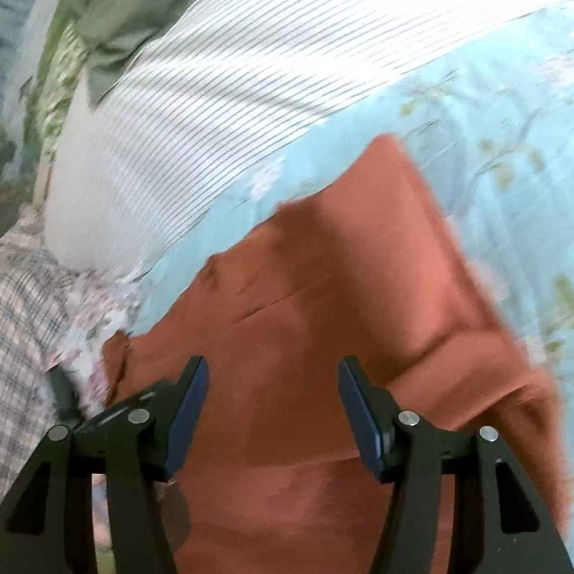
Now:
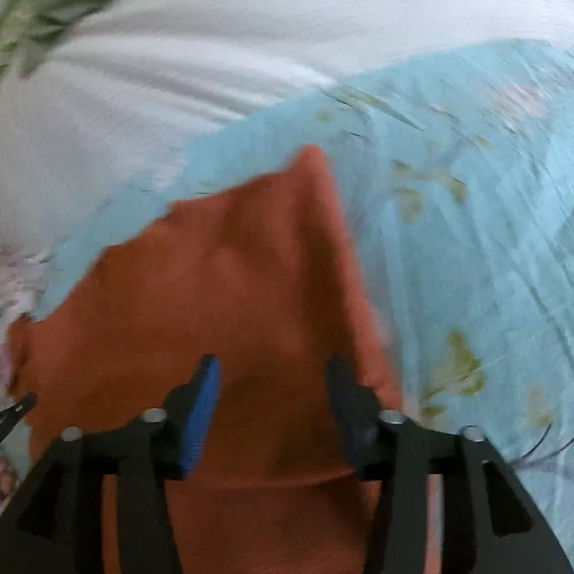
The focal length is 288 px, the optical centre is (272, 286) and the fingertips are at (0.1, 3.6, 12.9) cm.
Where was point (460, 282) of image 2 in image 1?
[555, 235]
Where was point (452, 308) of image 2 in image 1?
[553, 258]
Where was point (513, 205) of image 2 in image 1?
out of view
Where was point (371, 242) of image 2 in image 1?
[477, 213]
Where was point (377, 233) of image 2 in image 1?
[479, 204]
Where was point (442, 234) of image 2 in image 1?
[534, 197]
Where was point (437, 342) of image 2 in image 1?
[547, 288]
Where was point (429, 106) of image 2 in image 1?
[493, 87]
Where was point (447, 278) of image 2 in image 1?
[544, 234]
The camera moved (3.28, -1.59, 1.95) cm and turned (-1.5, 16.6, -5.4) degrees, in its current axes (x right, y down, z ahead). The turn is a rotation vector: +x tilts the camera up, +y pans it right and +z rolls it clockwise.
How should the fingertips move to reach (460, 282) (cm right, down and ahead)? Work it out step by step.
Match in image 1: (555, 235)
Lens distortion: too large to triangulate
Depth ≈ 11.8 cm
Right of the camera ≈ 9.1 cm
Down from the camera ≈ -0.2 cm
Offset = (right, down, depth) − fingertips = (9.1, -0.2, 11.8) − (0.1, 3.6, 12.9) = (9.0, -3.8, -1.1) cm
Between the fingers? no
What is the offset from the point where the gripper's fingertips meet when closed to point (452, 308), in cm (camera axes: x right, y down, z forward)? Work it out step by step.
Match in image 1: (553, 258)
Lens distortion: too large to triangulate
Depth ≈ 11.6 cm
Right of the camera ≈ 8.5 cm
Down from the camera ≈ 1.0 cm
Offset = (right, down, depth) − fingertips = (8.5, 1.0, 11.6) − (0.1, 3.6, 12.9) = (8.4, -2.6, -1.3) cm
Between the fingers? no
